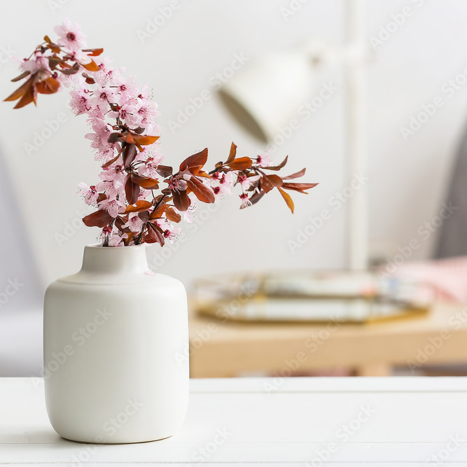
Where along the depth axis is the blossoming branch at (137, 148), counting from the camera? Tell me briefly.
Close to 1.05 metres.

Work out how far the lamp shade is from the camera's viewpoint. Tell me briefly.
2.13 metres.

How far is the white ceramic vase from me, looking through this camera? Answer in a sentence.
It's roughly 1.06 metres from the lens.

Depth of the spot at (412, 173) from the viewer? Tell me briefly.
Roughly 2.84 metres.

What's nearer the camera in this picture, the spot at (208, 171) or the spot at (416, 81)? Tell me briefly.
the spot at (208, 171)

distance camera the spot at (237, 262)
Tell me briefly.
About 2.77 metres.

